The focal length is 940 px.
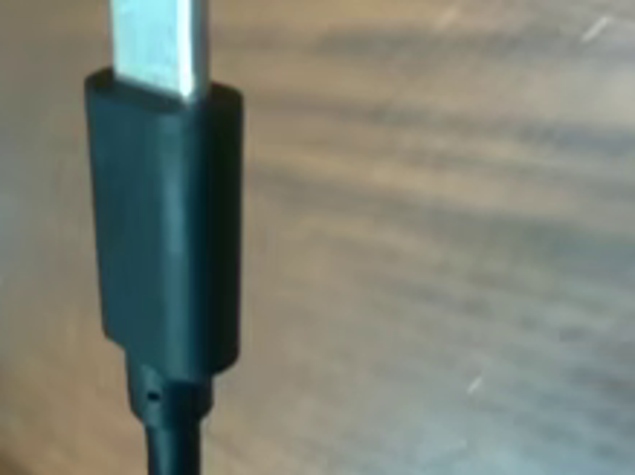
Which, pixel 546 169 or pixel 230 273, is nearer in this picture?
pixel 230 273

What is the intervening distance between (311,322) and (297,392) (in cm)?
2.0

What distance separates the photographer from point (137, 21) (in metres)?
0.075

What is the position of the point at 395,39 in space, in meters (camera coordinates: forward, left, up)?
(0.230, -0.017, 0.046)

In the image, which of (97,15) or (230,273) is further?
(97,15)

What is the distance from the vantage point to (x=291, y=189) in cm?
24.7

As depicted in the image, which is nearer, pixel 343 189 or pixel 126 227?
pixel 126 227

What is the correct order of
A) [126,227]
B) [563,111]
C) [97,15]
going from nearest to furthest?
[126,227] → [563,111] → [97,15]

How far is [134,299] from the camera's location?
8.1 centimetres

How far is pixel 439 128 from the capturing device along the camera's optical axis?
227 millimetres

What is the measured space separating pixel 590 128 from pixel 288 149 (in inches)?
2.90

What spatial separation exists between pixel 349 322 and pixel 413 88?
6.0cm

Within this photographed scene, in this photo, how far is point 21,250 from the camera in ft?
0.977

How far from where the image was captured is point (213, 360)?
82mm

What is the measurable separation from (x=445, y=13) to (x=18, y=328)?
0.557 feet

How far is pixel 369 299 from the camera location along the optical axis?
23.9cm

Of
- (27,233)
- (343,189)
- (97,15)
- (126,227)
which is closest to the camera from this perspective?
(126,227)

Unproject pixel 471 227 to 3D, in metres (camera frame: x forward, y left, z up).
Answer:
(0.225, -0.034, 0.002)

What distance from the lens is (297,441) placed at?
0.254m

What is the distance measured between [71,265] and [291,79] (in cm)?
9.5

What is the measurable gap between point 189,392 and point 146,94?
0.088ft

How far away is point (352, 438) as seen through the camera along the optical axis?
9.69 inches

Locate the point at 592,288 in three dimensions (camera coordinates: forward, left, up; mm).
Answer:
(214, -58, -11)
